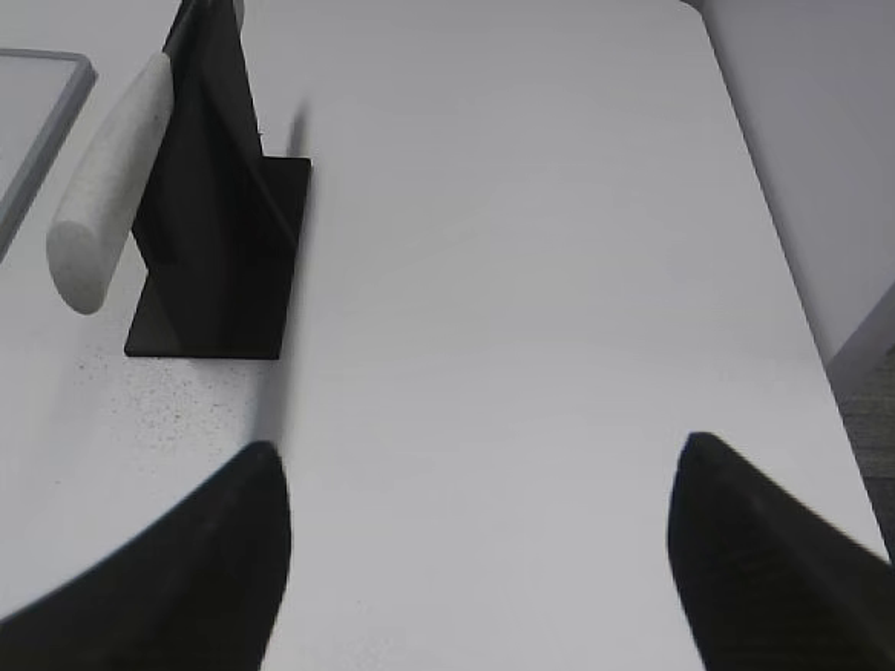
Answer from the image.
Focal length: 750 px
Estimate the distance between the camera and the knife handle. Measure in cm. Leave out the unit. 25.3
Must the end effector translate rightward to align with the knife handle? nope
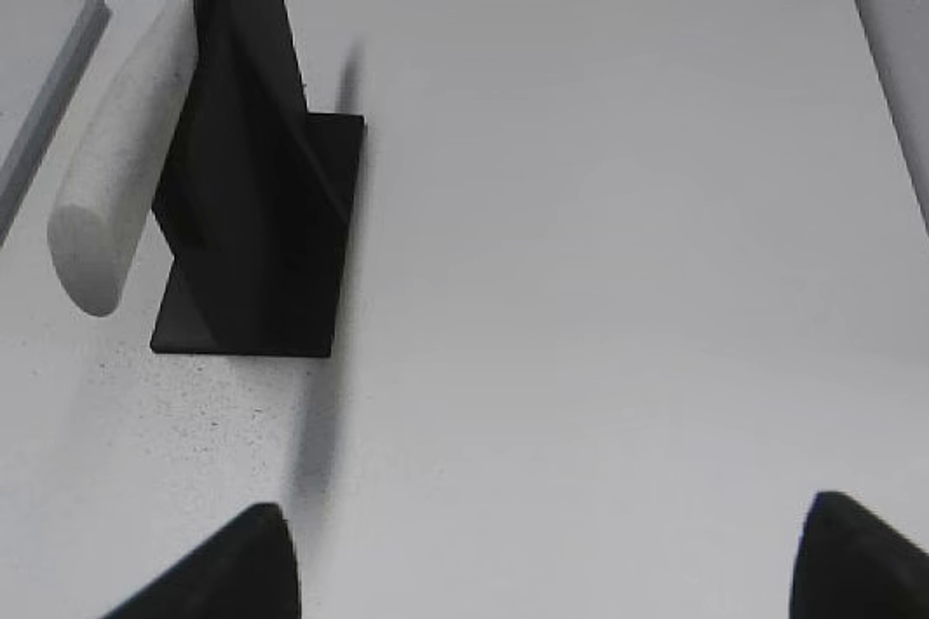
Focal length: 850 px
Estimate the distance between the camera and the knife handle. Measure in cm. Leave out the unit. 23.6
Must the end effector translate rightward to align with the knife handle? nope
